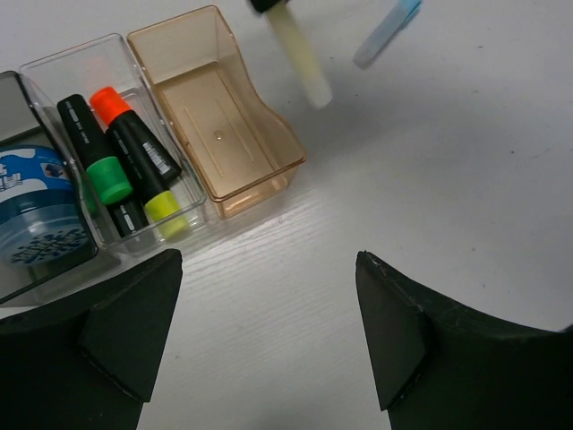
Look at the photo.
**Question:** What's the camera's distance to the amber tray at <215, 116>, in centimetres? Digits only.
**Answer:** 34.0

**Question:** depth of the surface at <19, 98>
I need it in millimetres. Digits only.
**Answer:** 274

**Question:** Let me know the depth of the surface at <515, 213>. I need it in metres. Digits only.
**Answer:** 0.349

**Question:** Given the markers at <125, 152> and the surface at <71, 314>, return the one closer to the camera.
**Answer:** surface at <71, 314>

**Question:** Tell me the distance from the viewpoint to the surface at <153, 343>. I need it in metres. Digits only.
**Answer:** 0.120

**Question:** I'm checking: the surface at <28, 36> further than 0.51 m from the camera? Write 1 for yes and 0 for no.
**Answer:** 0

